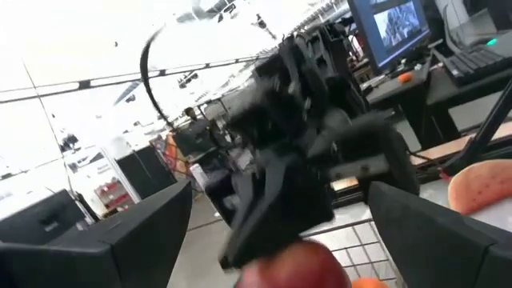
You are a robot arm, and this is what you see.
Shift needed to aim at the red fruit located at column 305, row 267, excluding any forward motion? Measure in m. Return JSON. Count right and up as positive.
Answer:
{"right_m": 0.020, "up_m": -0.076}
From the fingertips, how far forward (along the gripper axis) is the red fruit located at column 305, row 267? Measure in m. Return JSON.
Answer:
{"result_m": 0.035}
